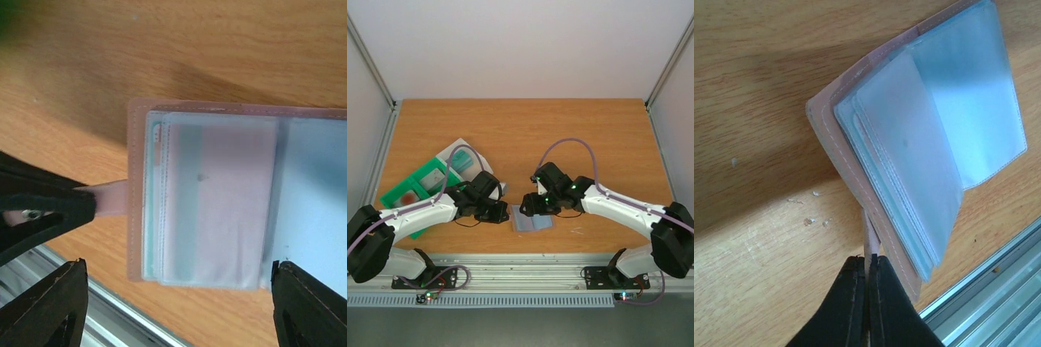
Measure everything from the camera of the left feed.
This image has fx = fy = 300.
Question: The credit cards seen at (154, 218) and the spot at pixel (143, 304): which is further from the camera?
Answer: The spot at pixel (143, 304).

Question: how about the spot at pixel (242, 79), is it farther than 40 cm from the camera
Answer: No.

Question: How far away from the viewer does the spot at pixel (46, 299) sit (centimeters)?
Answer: 7.0 cm.

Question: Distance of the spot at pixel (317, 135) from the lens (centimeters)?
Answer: 13.9 cm.

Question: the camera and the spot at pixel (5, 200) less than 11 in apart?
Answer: Yes.

